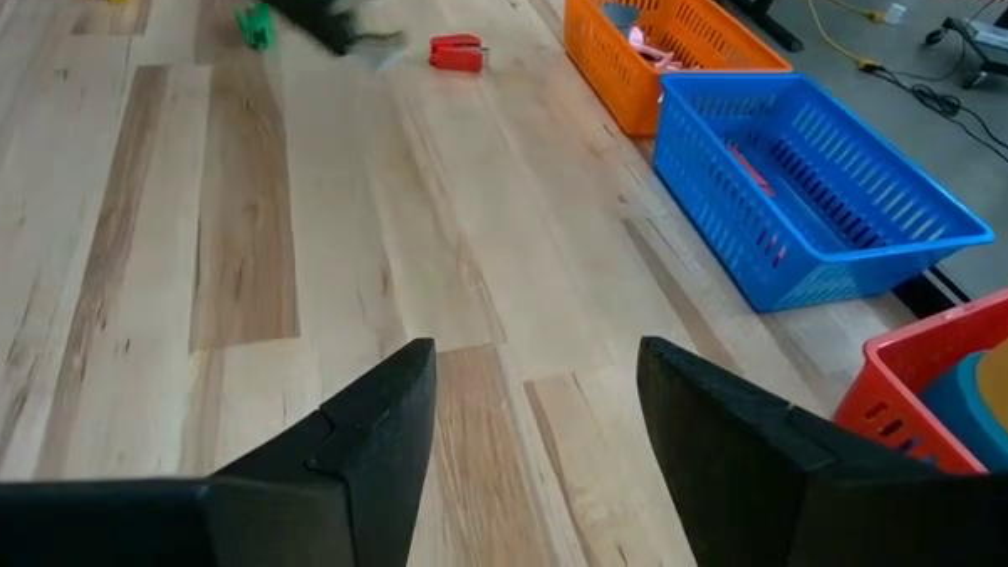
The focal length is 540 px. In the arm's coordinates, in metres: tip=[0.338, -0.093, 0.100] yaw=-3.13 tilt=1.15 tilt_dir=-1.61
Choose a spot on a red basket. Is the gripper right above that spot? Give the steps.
Red basket: at (921, 349)
Spot straight below the gripper: (486, 546)
Offset right in the image ≈ 0.172 m
Offset up in the image ≈ 0.066 m
Image right, in the arm's axes = (cos(yaw), sin(yaw)) = (cos(-3.13), sin(-3.13)) = (-1.000, -0.012)
Image up, in the arm's axes = (-sin(yaw), cos(yaw)) = (0.012, -1.000)
Move = offset right * image right + offset up * image up = 0.172 * (-1.000, -0.012) + 0.066 * (0.012, -1.000) = (-0.171, -0.068) m
Goal = tip + move = (0.338, -0.093) + (-0.171, -0.068) = (0.167, -0.161) m
Distance to move = sqrt((-0.171)^2 + (-0.068)^2) = 0.184 m
Lined up (within 0.02 m)? 0.184 >= 0.02, so no
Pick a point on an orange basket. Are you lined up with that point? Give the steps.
Orange basket: at (686, 24)
Spot straight below the gripper: (486, 546)
Offset right in the image ≈ 0.153 m
Offset up in the image ≈ 0.386 m
Image right, in the arm's axes = (cos(yaw), sin(yaw)) = (cos(-3.13), sin(-3.13)) = (-1.000, -0.012)
Image up, in the arm's axes = (-sin(yaw), cos(yaw)) = (0.012, -1.000)
Move = offset right * image right + offset up * image up = 0.153 * (-1.000, -0.012) + 0.386 * (0.012, -1.000) = (-0.148, -0.388) m
Goal = tip + move = (0.338, -0.093) + (-0.148, -0.388) = (0.190, -0.481) m
Distance to move = sqrt((-0.148)^2 + (-0.388)^2) = 0.415 m
Lined up (within 0.02 m)? 0.415 >= 0.02, so no
